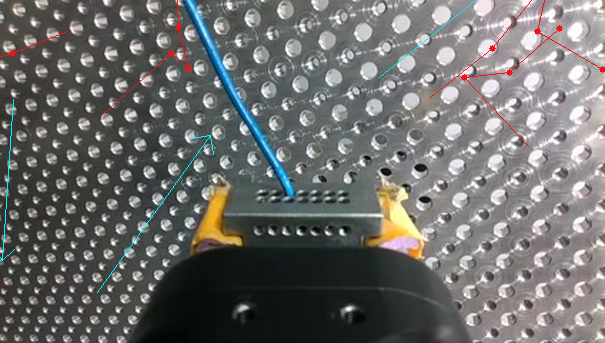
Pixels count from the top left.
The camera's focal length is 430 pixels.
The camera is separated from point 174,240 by 310 mm.
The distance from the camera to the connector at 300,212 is 113 mm.
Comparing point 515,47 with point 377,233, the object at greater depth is point 515,47.
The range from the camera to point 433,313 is 74 mm.
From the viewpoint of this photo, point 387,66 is 231 mm away.
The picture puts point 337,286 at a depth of 79 mm.
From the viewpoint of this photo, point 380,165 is 251 mm away.
